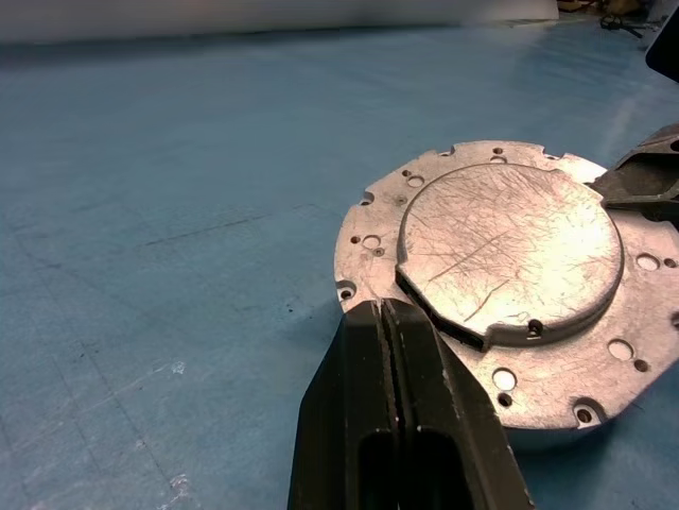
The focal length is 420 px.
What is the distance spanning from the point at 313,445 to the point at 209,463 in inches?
2.31

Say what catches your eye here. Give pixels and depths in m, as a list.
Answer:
- lid (508, 249): 0.111 m

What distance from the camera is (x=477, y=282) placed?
0.345 feet

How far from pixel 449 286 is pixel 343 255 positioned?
0.109 feet

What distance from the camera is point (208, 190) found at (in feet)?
0.683

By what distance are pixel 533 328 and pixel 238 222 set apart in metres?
0.133

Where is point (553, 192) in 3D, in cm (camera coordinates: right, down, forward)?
(6.3, -1.9, 12.4)

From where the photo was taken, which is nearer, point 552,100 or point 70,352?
point 70,352

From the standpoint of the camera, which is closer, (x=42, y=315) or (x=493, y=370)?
(x=493, y=370)

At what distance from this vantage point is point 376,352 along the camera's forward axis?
7.5 centimetres

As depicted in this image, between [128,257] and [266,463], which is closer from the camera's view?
[266,463]

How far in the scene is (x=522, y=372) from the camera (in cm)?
9.4

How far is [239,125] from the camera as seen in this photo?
0.274 metres

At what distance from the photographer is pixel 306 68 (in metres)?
0.390

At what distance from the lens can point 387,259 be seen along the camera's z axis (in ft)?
0.391

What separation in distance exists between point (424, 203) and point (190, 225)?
0.109 meters

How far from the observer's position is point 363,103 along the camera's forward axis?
33.1cm

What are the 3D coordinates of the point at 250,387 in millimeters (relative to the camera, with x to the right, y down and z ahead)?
(-27, 39, 125)
